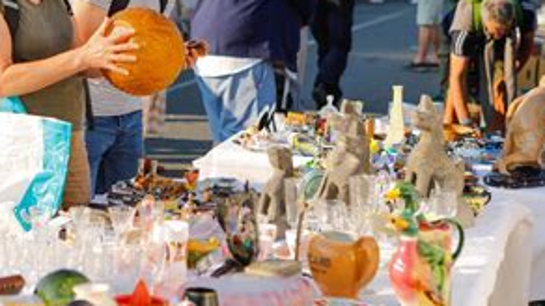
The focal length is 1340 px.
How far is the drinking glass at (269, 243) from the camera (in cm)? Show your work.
Edge pixels: (268, 221), (268, 259)
Real size ≈ 10.2 cm
Size in pixels = 259 - 221 = 38 px
Depth = focal length * real size / size in pixels = 1340 * 10.2 / 38 = 359.7 cm
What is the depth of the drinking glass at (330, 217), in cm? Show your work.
Edge pixels: (332, 200), (332, 231)
Real size ≈ 8.9 cm
Size in pixels = 231 - 200 = 31 px
Depth = focal length * real size / size in pixels = 1340 * 8.9 / 31 = 384.7 cm
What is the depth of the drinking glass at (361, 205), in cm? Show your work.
Edge pixels: (362, 174), (362, 235)
Real size ≈ 18.0 cm
Size in pixels = 235 - 174 = 61 px
Depth = focal length * real size / size in pixels = 1340 * 18.0 / 61 = 395.4 cm
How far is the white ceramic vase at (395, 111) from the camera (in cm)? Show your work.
Edge pixels: (401, 85), (393, 145)
Real size ≈ 25.4 cm
Size in pixels = sqrt((401 - 393)^2 + (145 - 85)^2) = 61 px
Depth = focal length * real size / size in pixels = 1340 * 25.4 / 61 = 558.0 cm
